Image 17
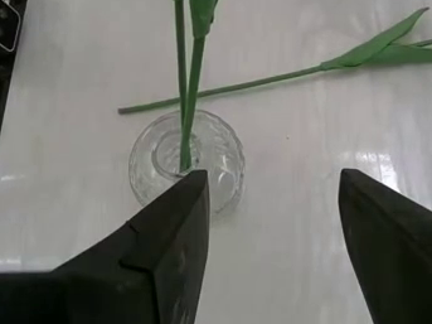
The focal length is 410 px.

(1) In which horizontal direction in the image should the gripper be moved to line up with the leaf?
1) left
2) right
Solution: 2)
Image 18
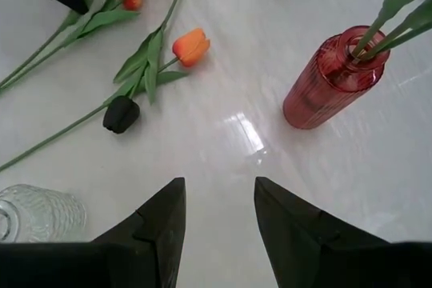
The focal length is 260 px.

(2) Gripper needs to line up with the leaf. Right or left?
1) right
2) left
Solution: 2)
